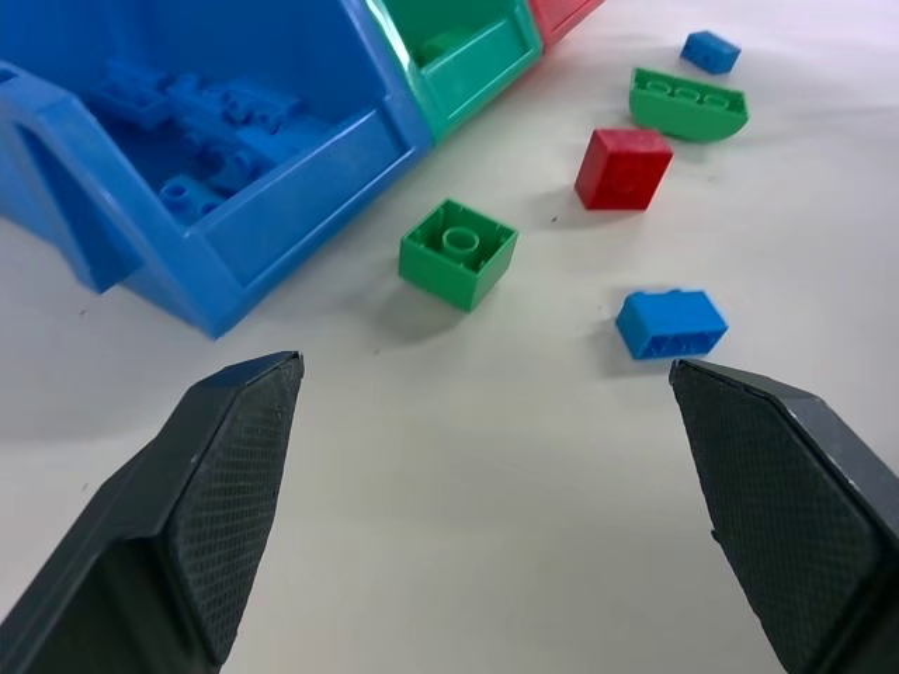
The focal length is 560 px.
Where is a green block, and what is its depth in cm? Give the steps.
Location: (457, 253)
Endpoints: (413, 230), (500, 276)
Span in the image = sqrt((500 - 413)^2 + (276 - 230)^2) = 98 px
Actual span: about 3.6 cm
Distance from the camera = focal length * actual span / span in the image = 560 * 3.6 / 98 = 20.6 cm
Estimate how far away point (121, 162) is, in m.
0.136
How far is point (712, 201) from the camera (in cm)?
27.3
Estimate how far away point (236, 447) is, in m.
0.072
